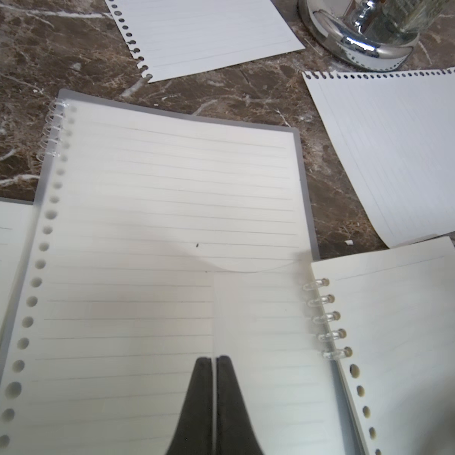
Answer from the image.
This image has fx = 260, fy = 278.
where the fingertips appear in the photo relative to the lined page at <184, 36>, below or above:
below
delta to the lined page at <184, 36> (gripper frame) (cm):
left by 2.5; up by 12.9; forward by 23.1
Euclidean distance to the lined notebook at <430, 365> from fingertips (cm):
16.8
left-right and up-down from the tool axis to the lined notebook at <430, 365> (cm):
right by 14.6; down by 6.6
